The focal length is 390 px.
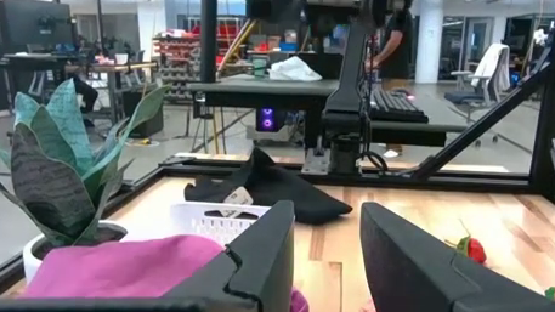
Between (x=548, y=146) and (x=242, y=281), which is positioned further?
(x=548, y=146)

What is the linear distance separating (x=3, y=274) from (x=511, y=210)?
1.036 m

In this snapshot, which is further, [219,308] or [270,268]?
[270,268]

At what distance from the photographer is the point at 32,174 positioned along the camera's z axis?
0.351 metres

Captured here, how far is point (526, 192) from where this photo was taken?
1.115 m

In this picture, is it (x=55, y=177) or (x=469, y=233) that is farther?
(x=469, y=233)

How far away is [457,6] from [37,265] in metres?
5.878

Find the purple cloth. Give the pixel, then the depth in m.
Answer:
(132, 261), 0.340 m

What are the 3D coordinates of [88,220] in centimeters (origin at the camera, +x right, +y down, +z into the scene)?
(-20.6, 7.0, 43.5)

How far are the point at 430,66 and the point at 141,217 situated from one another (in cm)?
512.5

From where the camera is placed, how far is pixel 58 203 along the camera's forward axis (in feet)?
1.304

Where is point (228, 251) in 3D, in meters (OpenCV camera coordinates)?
(-0.009, 0.018, 0.074)

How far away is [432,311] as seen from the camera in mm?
63

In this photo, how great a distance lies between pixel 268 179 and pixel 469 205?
515 millimetres

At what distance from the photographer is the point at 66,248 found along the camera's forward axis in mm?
371

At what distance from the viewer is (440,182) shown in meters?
1.123

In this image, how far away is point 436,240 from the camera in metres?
0.080

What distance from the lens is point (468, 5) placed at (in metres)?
5.173
